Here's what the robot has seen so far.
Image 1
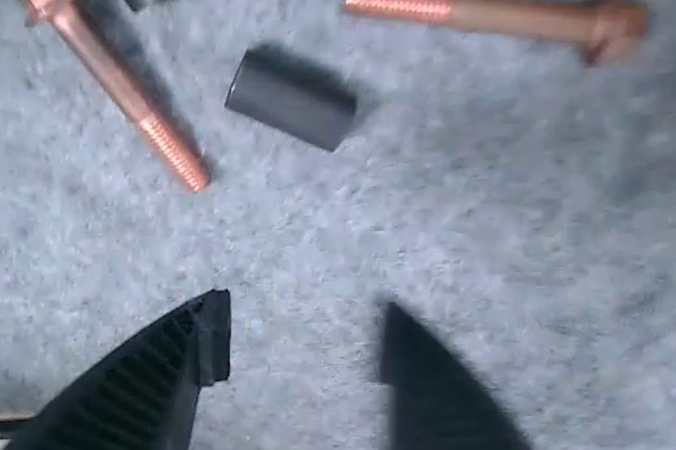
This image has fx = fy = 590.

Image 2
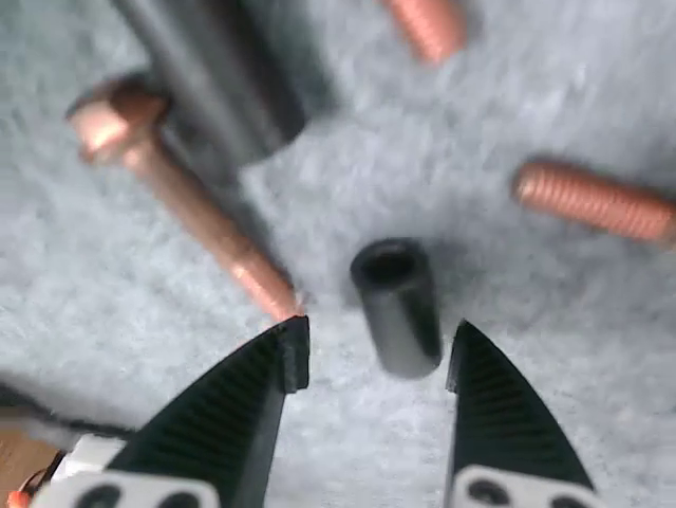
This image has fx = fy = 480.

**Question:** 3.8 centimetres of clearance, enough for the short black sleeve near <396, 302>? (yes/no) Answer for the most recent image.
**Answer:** yes

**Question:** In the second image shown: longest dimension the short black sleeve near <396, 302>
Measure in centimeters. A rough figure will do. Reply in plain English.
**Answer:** Physically, the short black sleeve near <396, 302> is about 4 centimetres in length.

